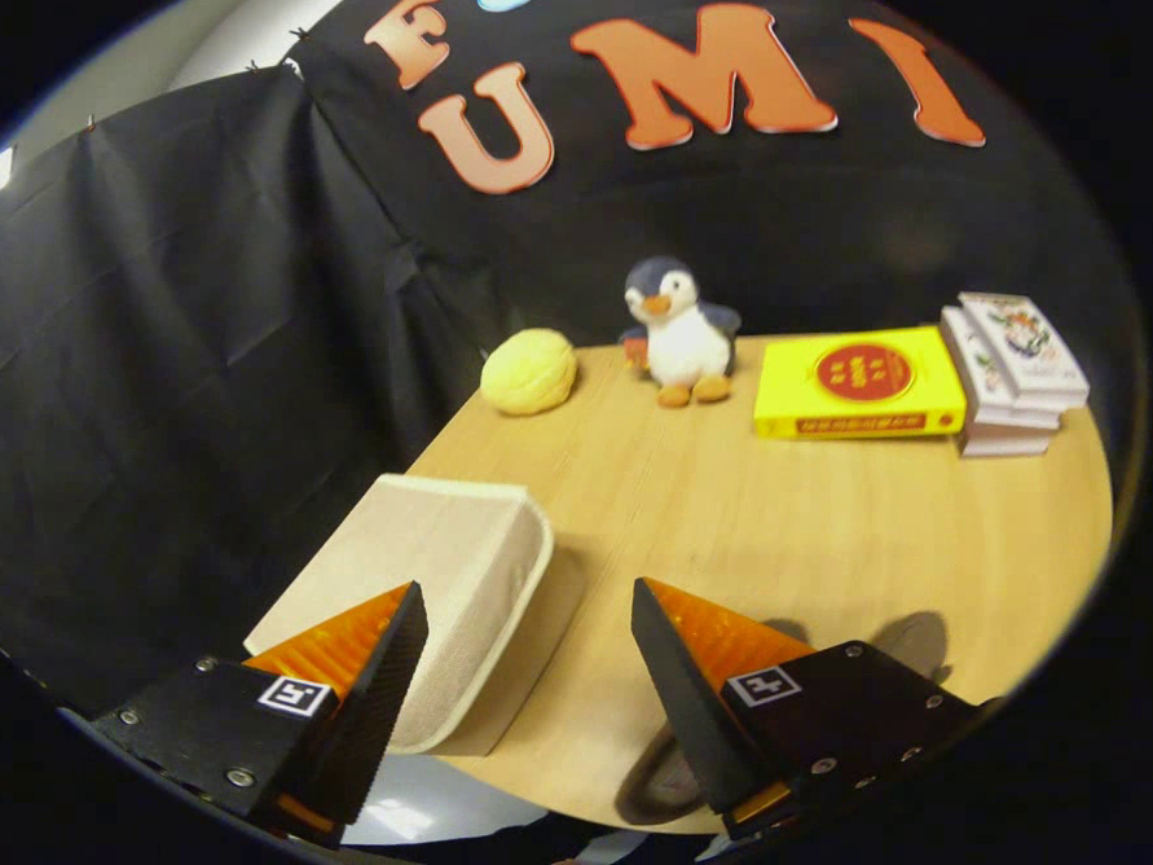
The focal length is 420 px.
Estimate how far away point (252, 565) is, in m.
0.794
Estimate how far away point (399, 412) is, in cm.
120.1
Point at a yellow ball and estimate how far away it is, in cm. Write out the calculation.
Position in the image: (528, 373)
Edges: (482, 372), (577, 372)
Apparent span = 577 - 482 = 95 px
Physical span ≈ 16.8 cm
Depth = focal length · physical span / apparent span = 420 · 16.8 / 95 = 74.3 cm
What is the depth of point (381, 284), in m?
1.073
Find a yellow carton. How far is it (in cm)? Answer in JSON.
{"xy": [858, 383], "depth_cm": 38.9}
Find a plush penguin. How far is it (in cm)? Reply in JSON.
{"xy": [677, 332], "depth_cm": 58.2}
